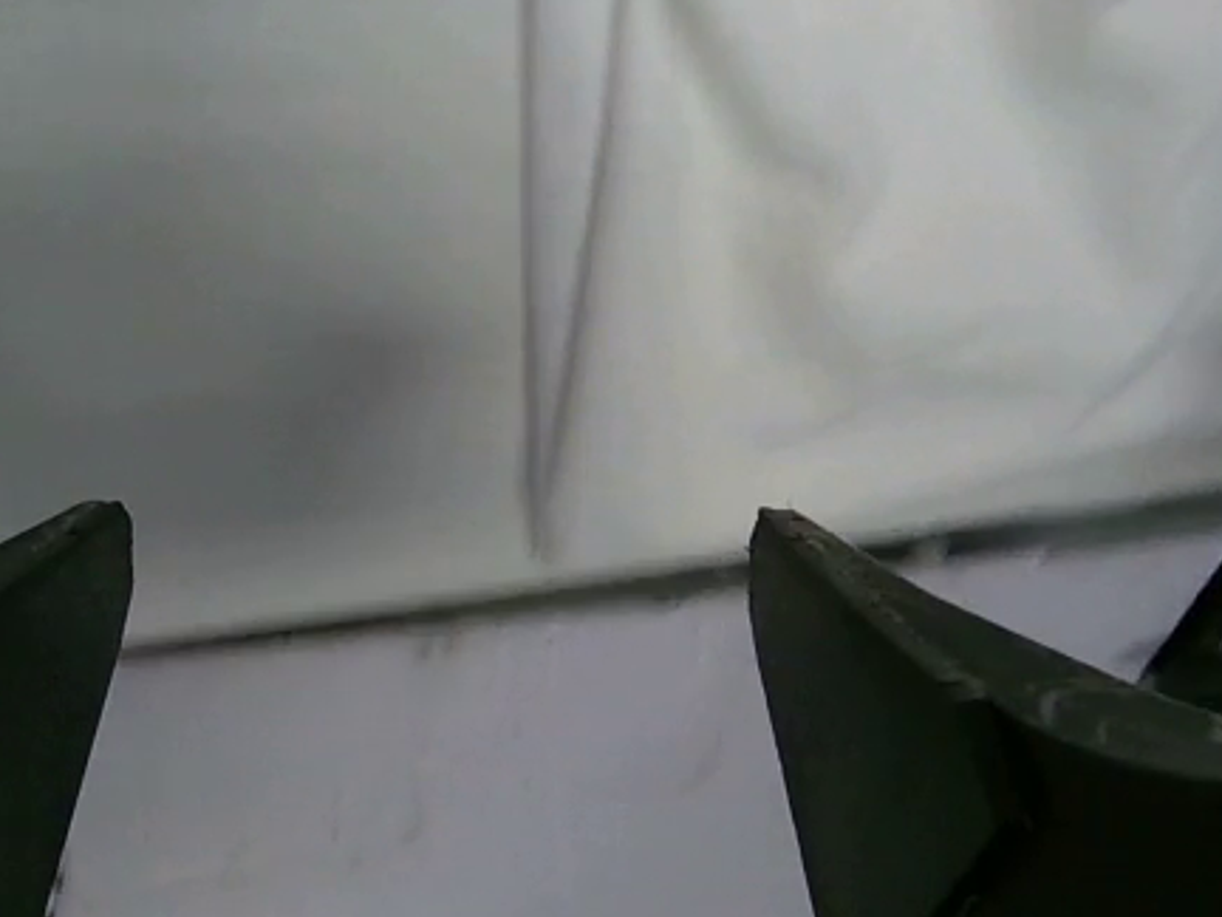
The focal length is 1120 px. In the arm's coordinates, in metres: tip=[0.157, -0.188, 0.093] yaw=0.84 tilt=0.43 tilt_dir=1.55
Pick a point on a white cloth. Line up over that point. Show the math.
White cloth: pixel (963, 111)
Going straight down, the gripper lands at: (300, 250)
Gap right in the image ~ 0.145 m
Gap up in the image ~ 0.014 m
Image right, in the arm's axes = (cos(yaw), sin(yaw)) = (cos(0.84), sin(0.84)) = (0.667, 0.745)
Image up, in the arm's axes = (-sin(yaw), cos(yaw)) = (-0.745, 0.667)
Move = gap right * image right + gap up * image up = 0.145 * (0.667, 0.745) + 0.014 * (-0.745, 0.667) = (0.086, 0.117) m
Goal = tip + move = (0.157, -0.188) + (0.086, 0.117) = (0.243, -0.071) m
Distance to move = sqrt(0.086**2 + 0.117**2) = 0.145 m
Lined up to begin with (within 0.02 m)? 0.145 >= 0.02, so no
